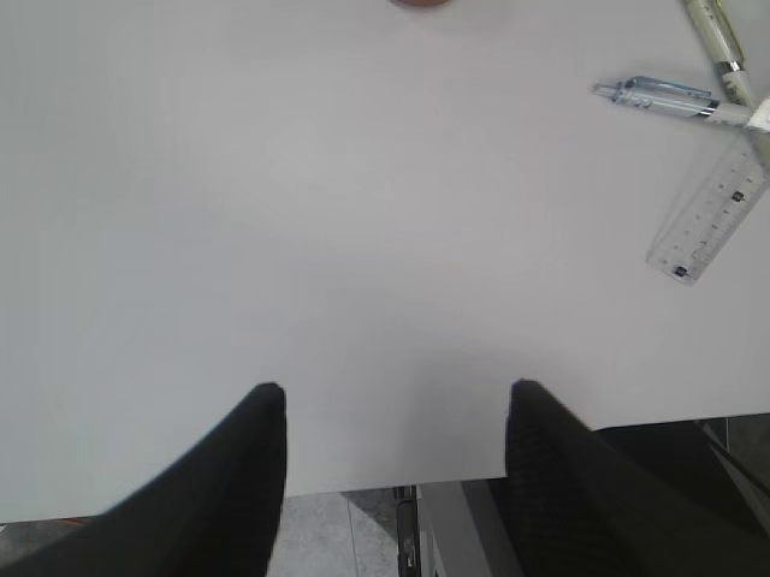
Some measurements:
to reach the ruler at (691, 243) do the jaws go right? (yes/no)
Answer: yes
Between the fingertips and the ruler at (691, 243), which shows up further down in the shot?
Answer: the fingertips
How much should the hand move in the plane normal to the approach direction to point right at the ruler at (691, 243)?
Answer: 0.171 metres to the right; 0.036 metres down
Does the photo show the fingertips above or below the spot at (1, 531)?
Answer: above
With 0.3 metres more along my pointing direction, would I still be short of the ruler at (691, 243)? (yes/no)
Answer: no
